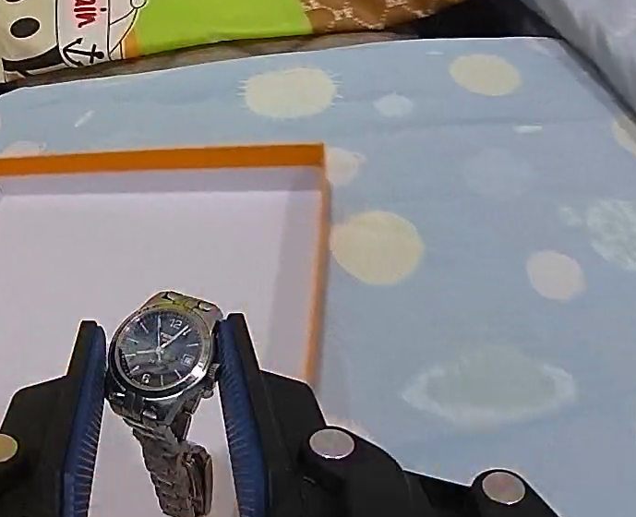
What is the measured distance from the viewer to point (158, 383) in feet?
0.34

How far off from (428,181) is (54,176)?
0.21 metres

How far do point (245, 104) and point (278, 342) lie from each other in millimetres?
184

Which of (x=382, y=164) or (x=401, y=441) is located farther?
(x=382, y=164)

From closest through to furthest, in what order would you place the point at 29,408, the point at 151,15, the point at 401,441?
the point at 29,408, the point at 401,441, the point at 151,15

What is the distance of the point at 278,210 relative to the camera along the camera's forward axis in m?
0.29

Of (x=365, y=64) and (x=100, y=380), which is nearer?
(x=100, y=380)

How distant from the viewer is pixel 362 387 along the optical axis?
0.759 feet

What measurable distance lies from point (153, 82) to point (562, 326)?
316 millimetres

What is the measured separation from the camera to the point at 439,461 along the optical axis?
20.8cm

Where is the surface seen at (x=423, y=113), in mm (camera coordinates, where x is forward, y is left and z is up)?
(346, -68, 87)

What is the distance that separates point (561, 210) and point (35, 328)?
0.902ft

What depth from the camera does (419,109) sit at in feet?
1.14

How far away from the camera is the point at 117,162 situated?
0.979 feet

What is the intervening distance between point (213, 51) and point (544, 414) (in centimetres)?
39.0

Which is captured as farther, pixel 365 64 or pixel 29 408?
pixel 365 64

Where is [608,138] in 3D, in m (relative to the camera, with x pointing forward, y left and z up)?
(0.319, -0.185, 0.067)

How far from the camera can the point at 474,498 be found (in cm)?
7.4

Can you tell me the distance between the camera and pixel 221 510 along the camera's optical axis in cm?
19.8

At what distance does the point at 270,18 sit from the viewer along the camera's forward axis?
459 millimetres

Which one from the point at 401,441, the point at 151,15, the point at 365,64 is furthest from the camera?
the point at 151,15

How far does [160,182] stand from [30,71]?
0.827 feet

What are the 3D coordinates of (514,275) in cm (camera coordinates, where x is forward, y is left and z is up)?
(26.1, -9.4, -1.0)
